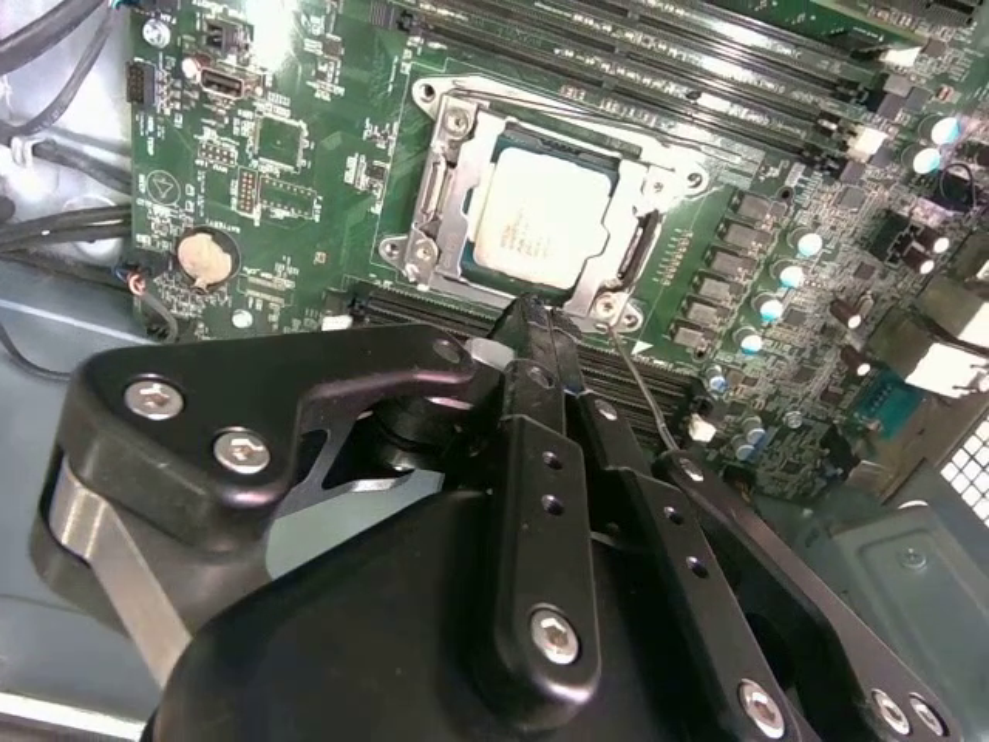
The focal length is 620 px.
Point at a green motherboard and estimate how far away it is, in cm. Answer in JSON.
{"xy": [825, 124], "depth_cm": 19.1}
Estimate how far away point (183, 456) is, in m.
0.065
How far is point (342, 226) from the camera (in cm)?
22.3
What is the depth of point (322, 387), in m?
0.085
